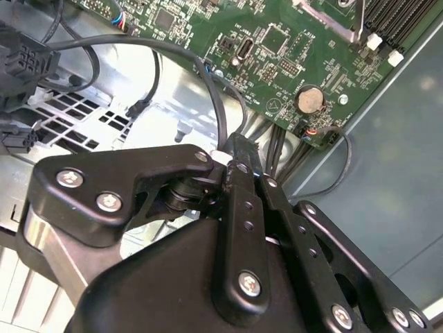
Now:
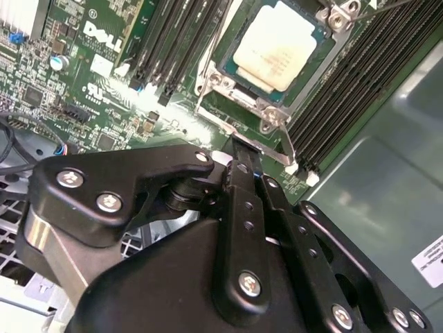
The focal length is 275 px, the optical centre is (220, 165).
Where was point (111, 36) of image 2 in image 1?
out of view
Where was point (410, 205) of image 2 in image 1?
out of view
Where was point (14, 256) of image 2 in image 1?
[66, 136]
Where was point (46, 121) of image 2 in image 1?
out of view
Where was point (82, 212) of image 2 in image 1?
on the gripper
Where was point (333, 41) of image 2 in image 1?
out of view
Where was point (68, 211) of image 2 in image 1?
on the gripper
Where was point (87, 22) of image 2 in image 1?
out of view
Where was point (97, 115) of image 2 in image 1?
out of view
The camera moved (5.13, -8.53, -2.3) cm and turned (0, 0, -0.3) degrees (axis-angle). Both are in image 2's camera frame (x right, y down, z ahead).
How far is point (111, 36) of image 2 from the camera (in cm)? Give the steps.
Match in image 1: out of view, so can't triangulate
Estimated depth ≈ 18.1 cm
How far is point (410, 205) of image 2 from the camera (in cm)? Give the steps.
Match in image 1: out of view, so can't triangulate
Estimated depth ≈ 14.7 cm
